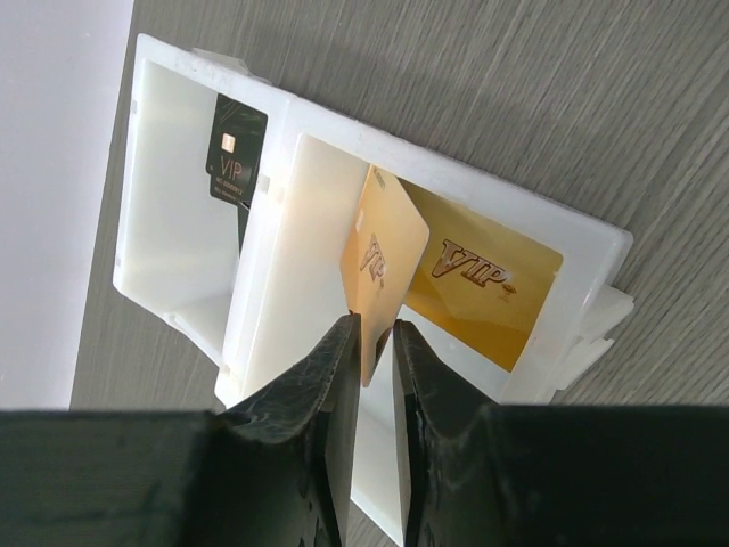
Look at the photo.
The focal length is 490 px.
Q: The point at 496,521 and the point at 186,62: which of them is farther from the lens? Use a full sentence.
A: From the camera's viewpoint, the farther of the point at 496,521 and the point at 186,62 is the point at 186,62.
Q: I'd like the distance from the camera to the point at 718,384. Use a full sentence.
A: The point at 718,384 lies at roughly 166 mm from the camera.
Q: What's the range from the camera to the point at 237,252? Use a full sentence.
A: In this image, the depth of the point at 237,252 is roughly 333 mm.
